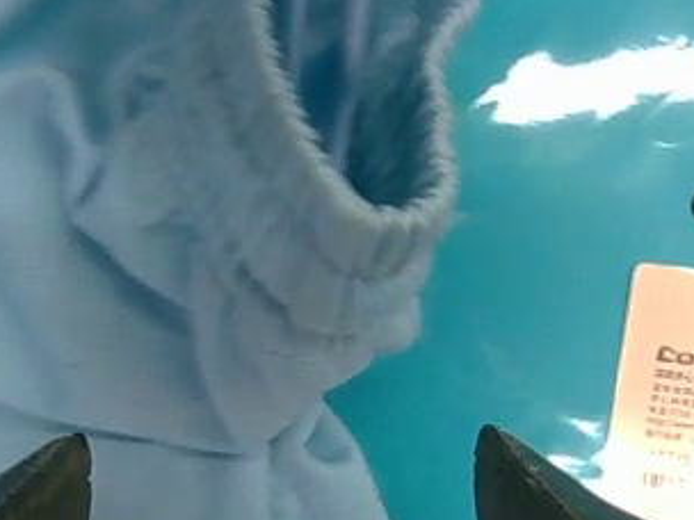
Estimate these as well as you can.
- larger camera distance the spot at pixel (350, 222) or the spot at pixel (398, 443): The spot at pixel (398, 443).
- the spot at pixel (565, 39) camera distance: 22.8 centimetres.
- the spot at pixel (3, 443) depth value: 21.5 centimetres.
- depth gap the spot at pixel (475, 290) vs the spot at pixel (423, 55): 7.1 centimetres.
- est. distance the spot at pixel (423, 55) to the spot at pixel (565, 39): 8.7 centimetres.
- the spot at pixel (370, 473) camera range: 22.3 centimetres.
- distance between the spot at pixel (398, 443) and the spot at pixel (350, 222): 11.1 centimetres.
